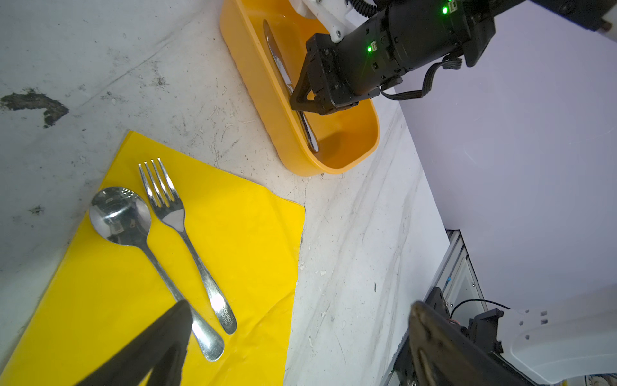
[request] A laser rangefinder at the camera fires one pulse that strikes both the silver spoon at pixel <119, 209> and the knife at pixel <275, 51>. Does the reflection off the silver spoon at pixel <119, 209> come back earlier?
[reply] yes
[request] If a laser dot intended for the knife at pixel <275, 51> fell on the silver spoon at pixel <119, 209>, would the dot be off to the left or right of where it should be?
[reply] left
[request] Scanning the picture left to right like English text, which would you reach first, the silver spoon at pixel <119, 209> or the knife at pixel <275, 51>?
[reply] the silver spoon
